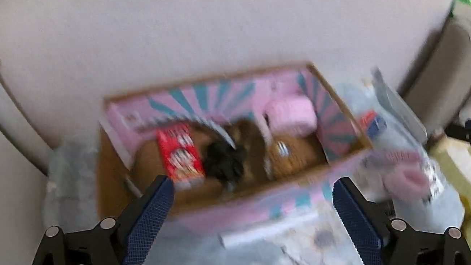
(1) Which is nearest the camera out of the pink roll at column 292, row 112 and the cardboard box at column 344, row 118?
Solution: cardboard box
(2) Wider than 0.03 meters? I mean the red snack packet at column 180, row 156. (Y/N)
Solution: Y
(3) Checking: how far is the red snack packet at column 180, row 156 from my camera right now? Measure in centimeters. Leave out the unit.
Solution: 29.0
